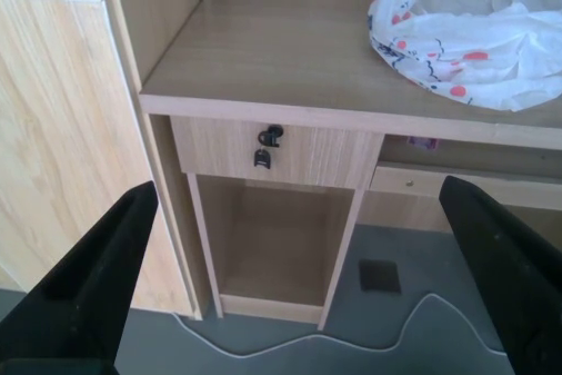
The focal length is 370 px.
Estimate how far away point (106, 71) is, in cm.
44.6
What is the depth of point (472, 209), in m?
0.111
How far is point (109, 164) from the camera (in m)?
0.560
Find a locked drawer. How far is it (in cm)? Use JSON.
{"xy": [323, 157], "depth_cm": 52.1}
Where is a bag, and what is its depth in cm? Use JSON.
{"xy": [487, 51], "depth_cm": 44.4}
